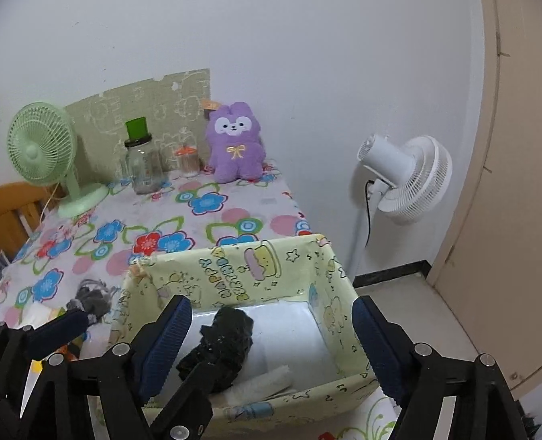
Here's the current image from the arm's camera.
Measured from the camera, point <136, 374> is 0.060 metres away.
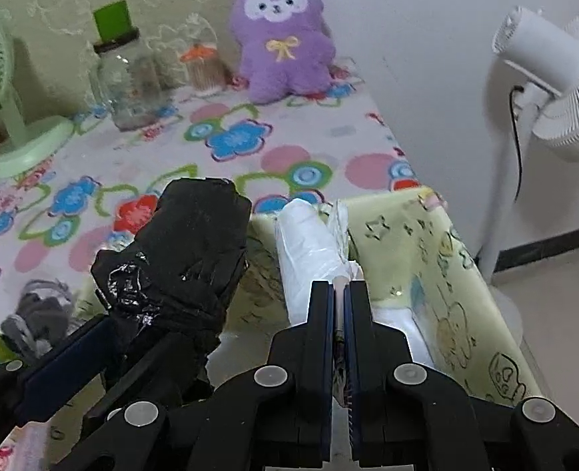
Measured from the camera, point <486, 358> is 0.151 metres away.
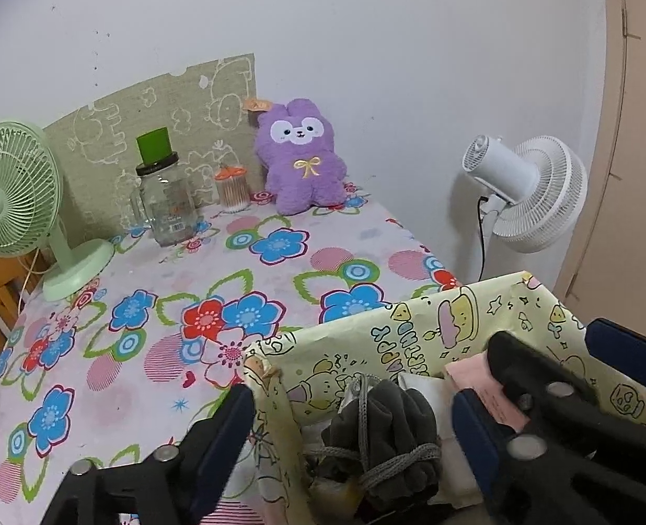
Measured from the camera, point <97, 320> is 0.358 metres away.
